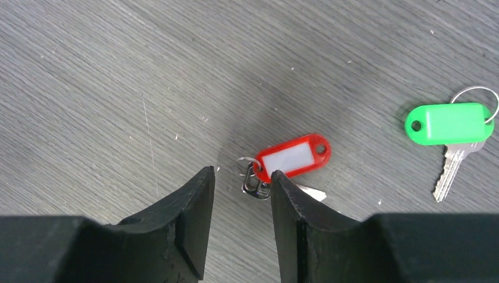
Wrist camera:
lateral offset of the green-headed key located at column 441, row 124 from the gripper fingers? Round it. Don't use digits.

Right by eleven centimetres

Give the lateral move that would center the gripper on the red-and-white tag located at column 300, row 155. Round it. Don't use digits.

Right by four centimetres

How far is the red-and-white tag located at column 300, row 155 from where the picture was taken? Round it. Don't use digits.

Sixteen centimetres

